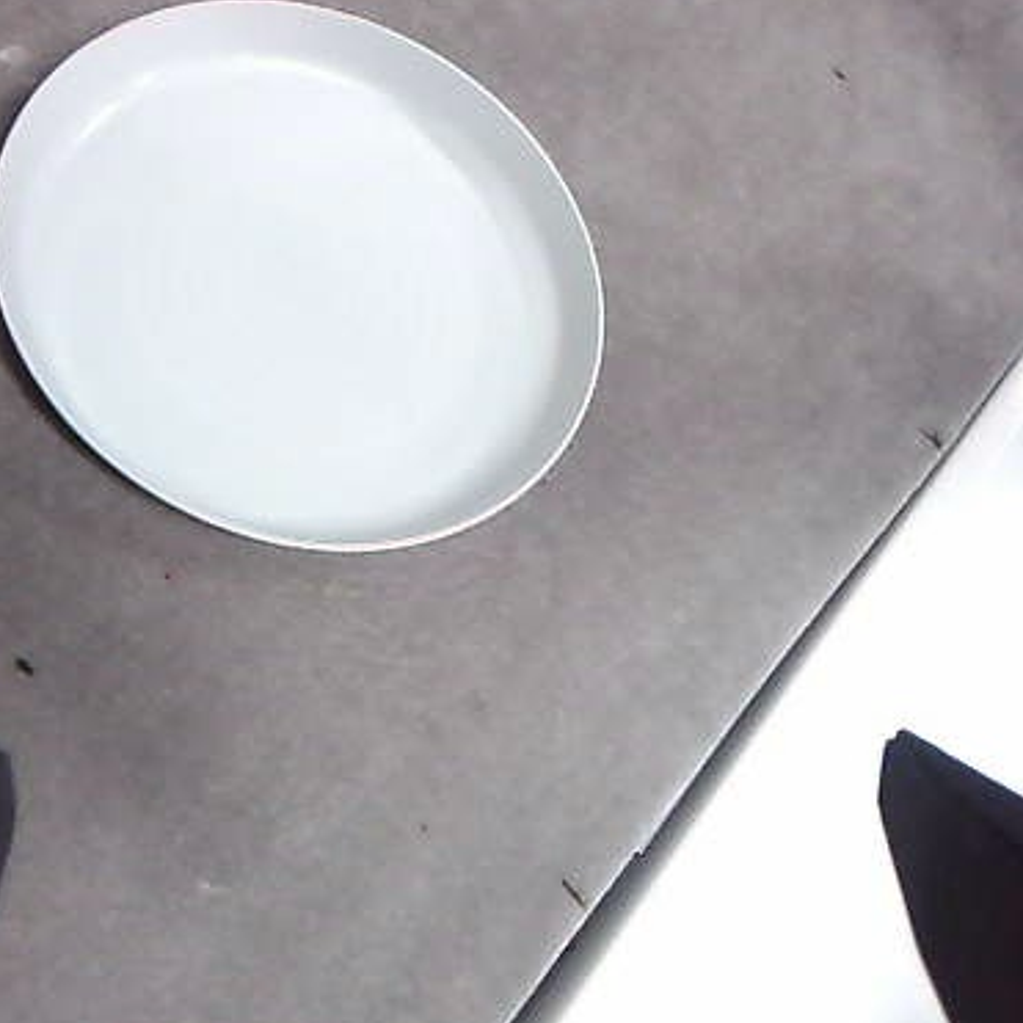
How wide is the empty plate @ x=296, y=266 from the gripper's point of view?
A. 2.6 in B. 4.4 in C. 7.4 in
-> C.
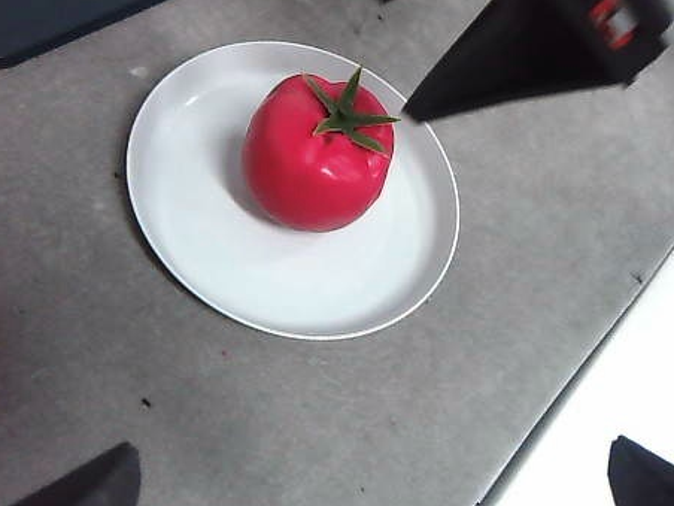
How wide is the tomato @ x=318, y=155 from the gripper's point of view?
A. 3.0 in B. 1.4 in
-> A.
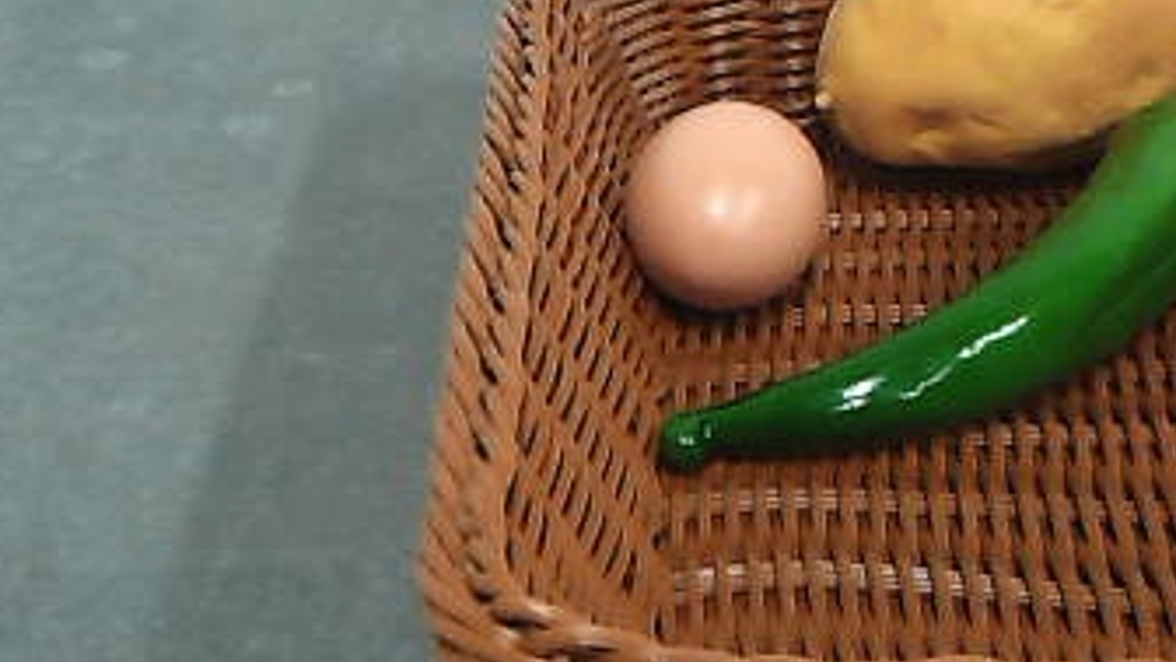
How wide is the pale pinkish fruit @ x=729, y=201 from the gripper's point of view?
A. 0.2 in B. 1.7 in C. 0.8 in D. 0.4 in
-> B.
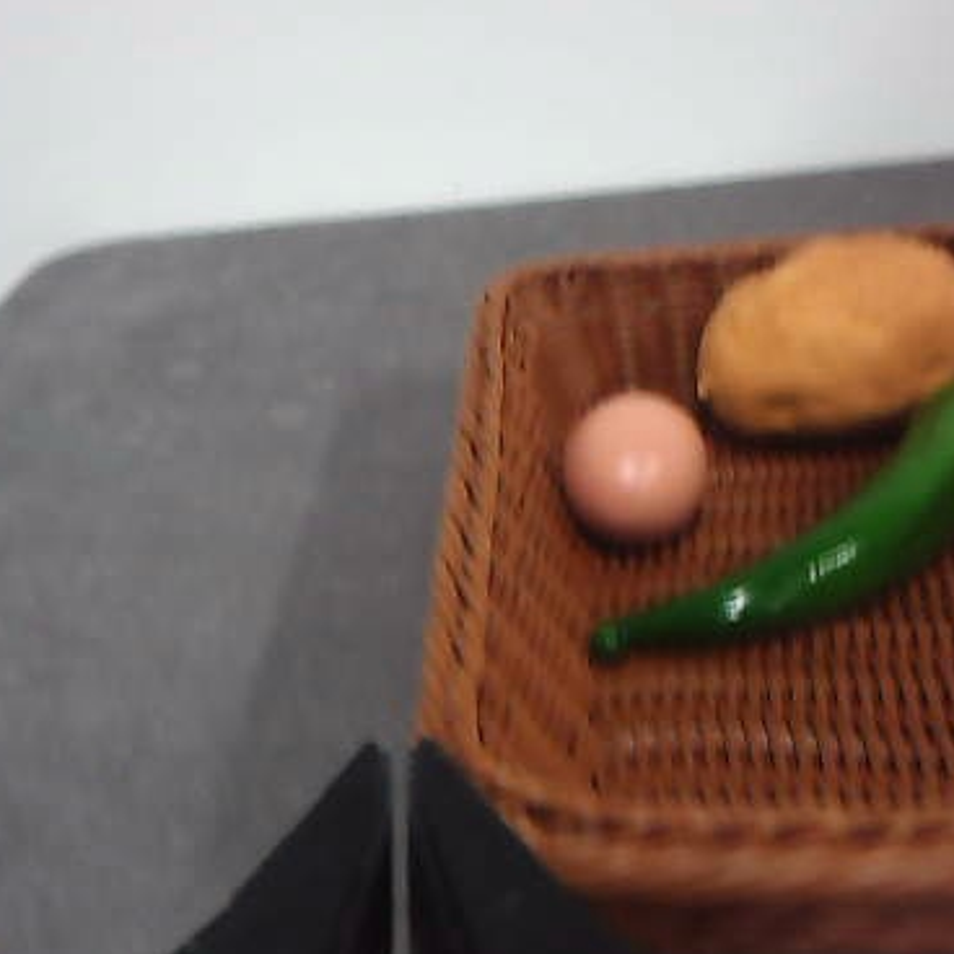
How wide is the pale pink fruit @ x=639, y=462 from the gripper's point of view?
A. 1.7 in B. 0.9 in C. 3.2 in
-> A.
